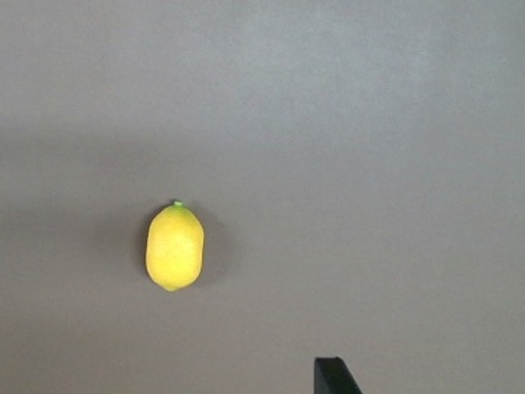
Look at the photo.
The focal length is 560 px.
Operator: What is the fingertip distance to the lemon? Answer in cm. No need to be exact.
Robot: The straight-line distance between the gripper tips and the lemon is 40 cm.
